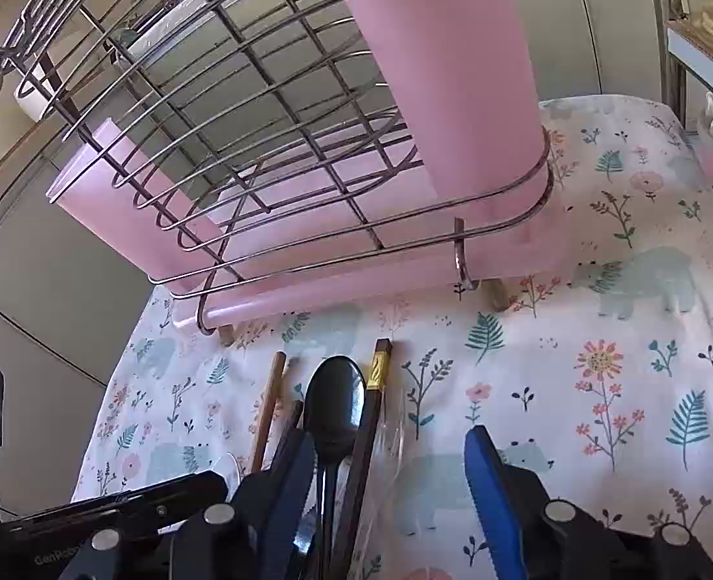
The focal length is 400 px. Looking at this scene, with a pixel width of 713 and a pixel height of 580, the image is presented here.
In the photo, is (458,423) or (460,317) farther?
(460,317)

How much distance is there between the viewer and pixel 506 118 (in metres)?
0.132

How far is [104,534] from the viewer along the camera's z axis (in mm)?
63

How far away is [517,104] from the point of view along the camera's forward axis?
5.05 inches

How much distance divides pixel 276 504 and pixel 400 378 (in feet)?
0.391

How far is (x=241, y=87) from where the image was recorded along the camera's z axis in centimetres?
94.0

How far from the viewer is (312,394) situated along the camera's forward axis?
197 millimetres

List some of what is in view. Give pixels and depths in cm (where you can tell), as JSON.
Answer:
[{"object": "gold-banded chopstick", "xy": [368, 421], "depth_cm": 17.6}, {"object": "black spoon", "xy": [334, 402], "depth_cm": 18.9}, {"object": "pink utensil rack", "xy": [329, 142]}]

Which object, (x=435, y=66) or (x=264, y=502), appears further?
(x=435, y=66)

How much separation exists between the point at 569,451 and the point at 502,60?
0.147 meters

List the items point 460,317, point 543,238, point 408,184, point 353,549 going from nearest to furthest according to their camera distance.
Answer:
point 353,549, point 543,238, point 460,317, point 408,184

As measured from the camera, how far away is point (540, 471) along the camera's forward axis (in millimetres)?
133

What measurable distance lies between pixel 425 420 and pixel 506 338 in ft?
0.179

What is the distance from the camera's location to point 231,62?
2.879 feet

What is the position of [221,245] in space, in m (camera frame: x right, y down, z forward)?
(-0.098, -0.034, 0.280)

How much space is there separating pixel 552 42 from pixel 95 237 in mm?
1159

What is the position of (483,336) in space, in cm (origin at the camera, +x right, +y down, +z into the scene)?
(6.1, 2.2, 18.6)

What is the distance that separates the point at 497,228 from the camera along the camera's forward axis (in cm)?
17.1
